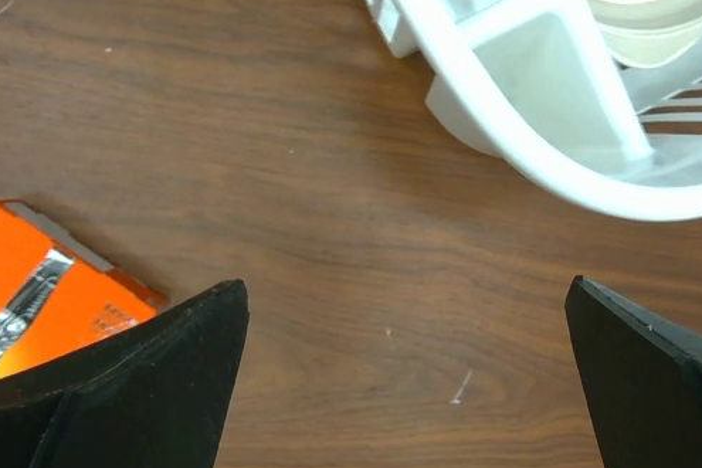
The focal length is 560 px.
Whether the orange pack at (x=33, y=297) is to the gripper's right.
no
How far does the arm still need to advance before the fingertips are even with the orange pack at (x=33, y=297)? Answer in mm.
71
